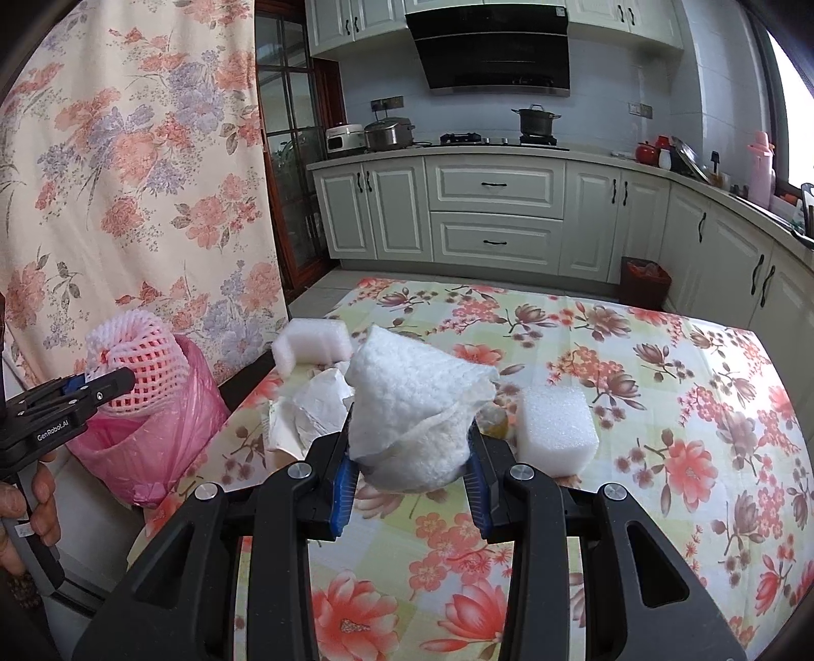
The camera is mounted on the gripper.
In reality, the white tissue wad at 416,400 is 4 cm wide.
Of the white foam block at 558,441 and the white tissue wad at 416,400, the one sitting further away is the white foam block.
